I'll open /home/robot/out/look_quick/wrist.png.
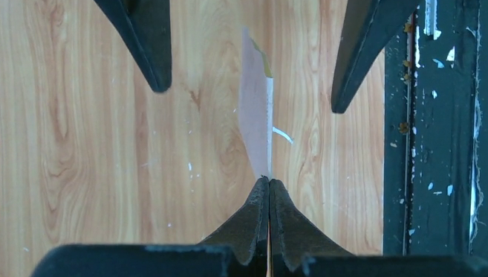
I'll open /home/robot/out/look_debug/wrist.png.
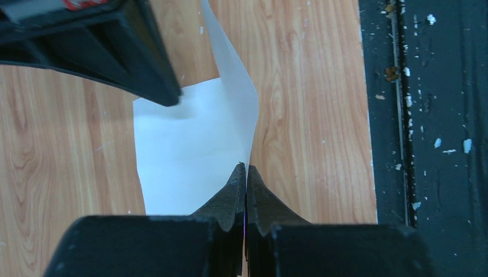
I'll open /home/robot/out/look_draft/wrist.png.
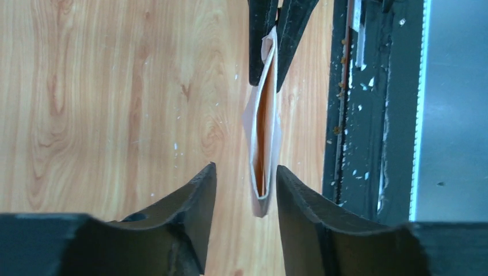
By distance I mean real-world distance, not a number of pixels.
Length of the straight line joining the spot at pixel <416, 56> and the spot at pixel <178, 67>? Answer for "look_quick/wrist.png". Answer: The 3D distance between the spot at pixel <416, 56> and the spot at pixel <178, 67> comes to 0.256 m.
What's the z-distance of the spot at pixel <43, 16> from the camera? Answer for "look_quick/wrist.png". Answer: The distance from the camera to the spot at pixel <43, 16> comes out to 0.380 m.
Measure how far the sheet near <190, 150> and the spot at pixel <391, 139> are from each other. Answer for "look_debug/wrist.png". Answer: The Euclidean distance from the sheet near <190, 150> to the spot at pixel <391, 139> measures 0.180 m.
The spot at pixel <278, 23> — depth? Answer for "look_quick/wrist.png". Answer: The range from the camera to the spot at pixel <278, 23> is 0.344 m.
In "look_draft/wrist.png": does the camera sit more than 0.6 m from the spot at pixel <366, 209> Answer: No
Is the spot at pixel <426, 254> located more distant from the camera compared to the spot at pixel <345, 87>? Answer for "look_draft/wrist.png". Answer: No
